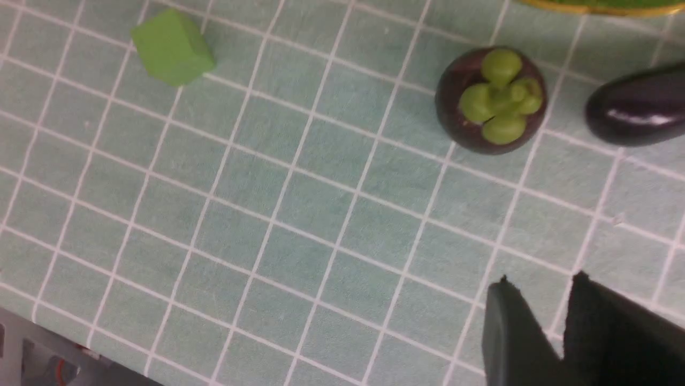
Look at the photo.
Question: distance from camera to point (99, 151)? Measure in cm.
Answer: 35.4 cm

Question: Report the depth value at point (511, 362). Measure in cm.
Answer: 7.9 cm

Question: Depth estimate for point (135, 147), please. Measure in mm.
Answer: 350 mm

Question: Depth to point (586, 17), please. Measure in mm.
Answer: 308 mm

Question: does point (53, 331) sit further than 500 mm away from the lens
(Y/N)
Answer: N

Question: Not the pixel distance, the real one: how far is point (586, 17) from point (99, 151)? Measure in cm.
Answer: 34.4 cm

